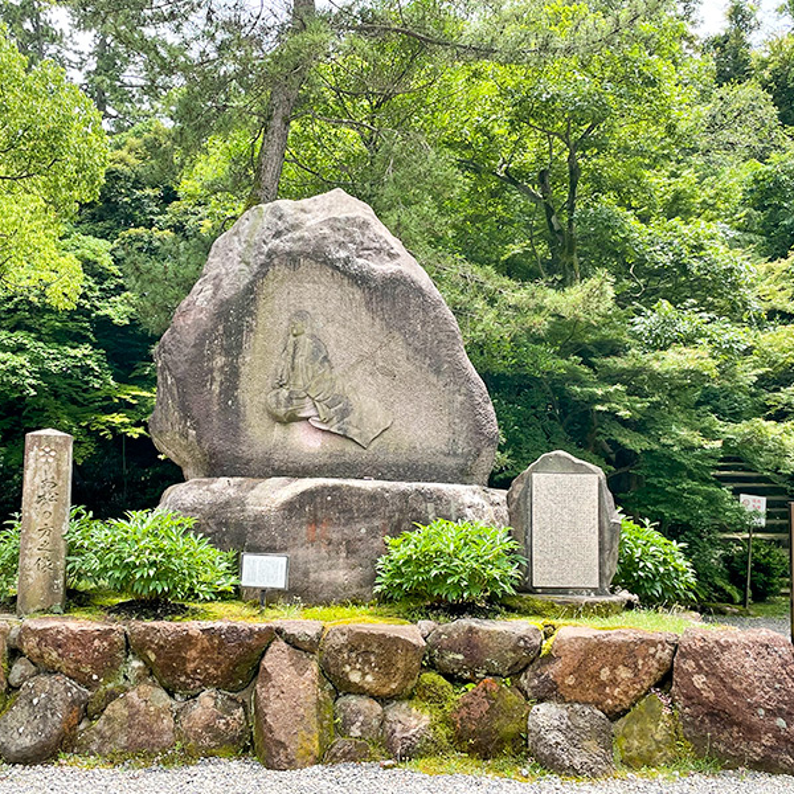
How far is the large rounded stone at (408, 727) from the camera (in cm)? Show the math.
Endpoints: (406, 701), (406, 759)
Real size ≈ 32.6 cm
Size in pixels = 759 − 701 = 58 px
Focal length ≈ 880 px
Depth = focal length × real size ÷ size in pixels = 880 × 32.6 ÷ 58 = 494.6 cm
